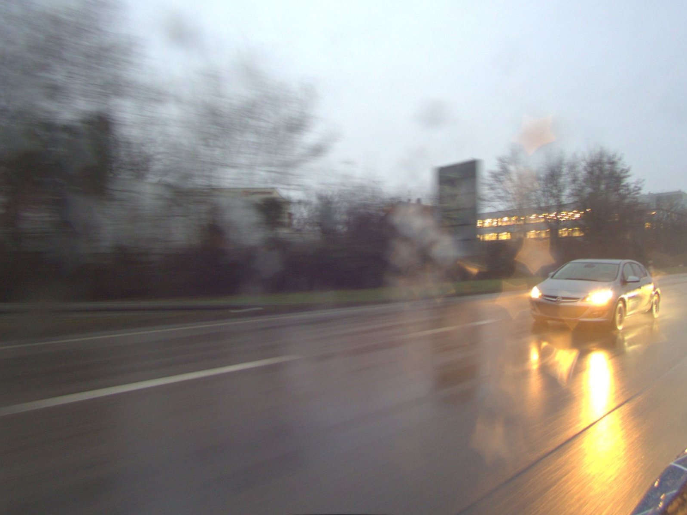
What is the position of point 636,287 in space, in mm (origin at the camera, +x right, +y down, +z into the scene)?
(6463, 638, 9416)

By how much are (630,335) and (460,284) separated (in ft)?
41.0

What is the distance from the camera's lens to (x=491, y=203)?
1637 inches

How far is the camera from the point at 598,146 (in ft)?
133

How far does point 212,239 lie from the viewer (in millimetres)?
14012

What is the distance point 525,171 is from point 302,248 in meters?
28.7

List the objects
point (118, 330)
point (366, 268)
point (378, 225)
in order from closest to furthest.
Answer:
point (118, 330)
point (366, 268)
point (378, 225)

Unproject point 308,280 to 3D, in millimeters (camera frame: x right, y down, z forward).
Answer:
(-1410, 895, 17251)

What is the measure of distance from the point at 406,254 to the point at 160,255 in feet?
43.2

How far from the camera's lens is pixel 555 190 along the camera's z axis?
4212 centimetres

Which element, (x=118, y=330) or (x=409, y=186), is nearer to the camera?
(x=118, y=330)

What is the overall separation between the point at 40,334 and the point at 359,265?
12.6 metres

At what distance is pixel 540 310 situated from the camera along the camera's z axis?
373 inches

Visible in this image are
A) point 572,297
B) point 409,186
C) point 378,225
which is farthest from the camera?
point 409,186

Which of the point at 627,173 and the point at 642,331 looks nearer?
the point at 642,331

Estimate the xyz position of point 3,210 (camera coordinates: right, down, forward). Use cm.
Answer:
(-950, -128, 1186)

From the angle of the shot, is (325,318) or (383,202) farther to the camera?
(383,202)

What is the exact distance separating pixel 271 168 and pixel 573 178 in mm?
29734

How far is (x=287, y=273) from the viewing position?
16093 millimetres

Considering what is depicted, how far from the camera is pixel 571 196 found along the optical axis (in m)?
38.4

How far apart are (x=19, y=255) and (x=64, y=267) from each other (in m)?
1.78

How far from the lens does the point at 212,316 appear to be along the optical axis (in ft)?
31.9

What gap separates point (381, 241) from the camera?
1976 centimetres
